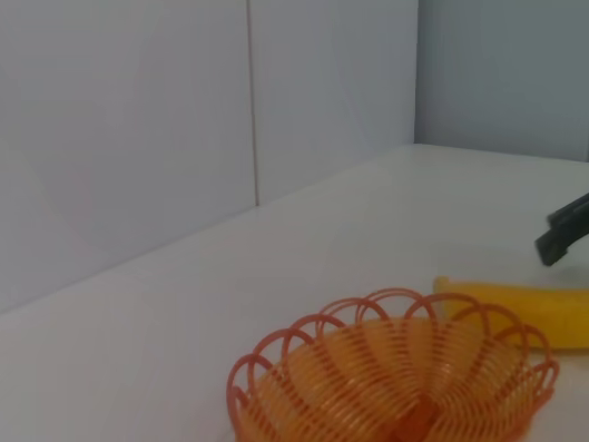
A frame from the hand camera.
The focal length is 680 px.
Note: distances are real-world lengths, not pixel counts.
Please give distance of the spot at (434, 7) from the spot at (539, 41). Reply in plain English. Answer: A straight line from the spot at (434, 7) to the spot at (539, 41) would be 15.3 cm long.
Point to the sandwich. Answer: I don't see the sandwich anywhere in the frame.
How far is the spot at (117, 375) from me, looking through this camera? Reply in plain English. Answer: The camera's distance to the spot at (117, 375) comes out to 41.9 cm.
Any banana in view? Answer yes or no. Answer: yes
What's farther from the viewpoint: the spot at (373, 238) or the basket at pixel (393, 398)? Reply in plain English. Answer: As for the spot at (373, 238) and the basket at pixel (393, 398), the farther away is the spot at (373, 238).
